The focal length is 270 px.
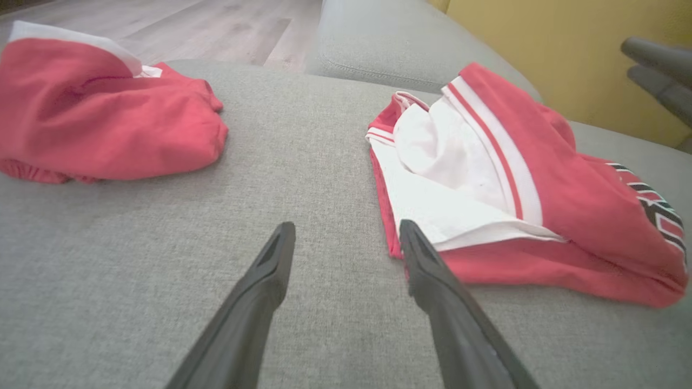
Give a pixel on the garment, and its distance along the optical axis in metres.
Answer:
(567,194), 0.159 metres

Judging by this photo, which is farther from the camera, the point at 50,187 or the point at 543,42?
the point at 543,42

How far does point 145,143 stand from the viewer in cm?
15.7

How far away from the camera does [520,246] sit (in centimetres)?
16.7

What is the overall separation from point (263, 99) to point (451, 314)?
0.282m

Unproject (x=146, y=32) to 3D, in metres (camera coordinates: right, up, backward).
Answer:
(-1.072, 0.936, -1.362)

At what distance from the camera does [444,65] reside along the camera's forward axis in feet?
1.856

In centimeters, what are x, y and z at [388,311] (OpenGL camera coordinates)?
(2.4, -5.9, -14.7)

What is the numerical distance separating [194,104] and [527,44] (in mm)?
920

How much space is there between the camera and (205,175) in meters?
0.190

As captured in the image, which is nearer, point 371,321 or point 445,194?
point 371,321

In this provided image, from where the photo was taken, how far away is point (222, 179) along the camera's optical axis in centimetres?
19.0

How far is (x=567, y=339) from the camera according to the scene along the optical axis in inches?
5.93

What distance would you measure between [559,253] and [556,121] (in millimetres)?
92

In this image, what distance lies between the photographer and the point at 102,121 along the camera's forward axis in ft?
0.499

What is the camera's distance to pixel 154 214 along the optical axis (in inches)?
6.46

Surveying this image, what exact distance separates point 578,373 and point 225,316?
18.9cm

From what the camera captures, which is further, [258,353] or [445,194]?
[445,194]
